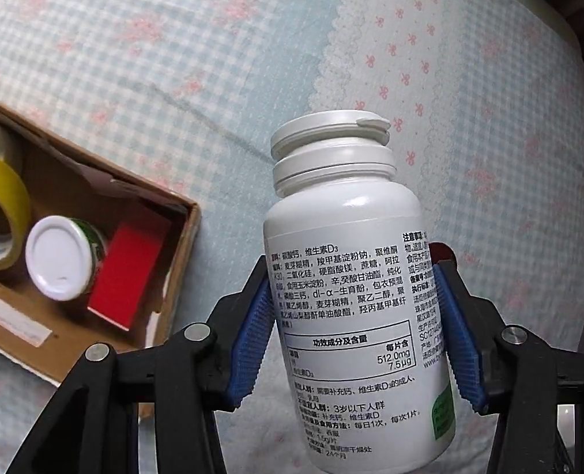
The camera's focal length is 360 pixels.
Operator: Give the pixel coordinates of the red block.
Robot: column 127, row 280
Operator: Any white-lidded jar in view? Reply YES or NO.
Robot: YES.
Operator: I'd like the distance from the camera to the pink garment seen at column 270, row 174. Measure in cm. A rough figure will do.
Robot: This image doesn't seem to have a pink garment in it.
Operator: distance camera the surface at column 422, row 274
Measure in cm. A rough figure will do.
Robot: 9 centimetres.
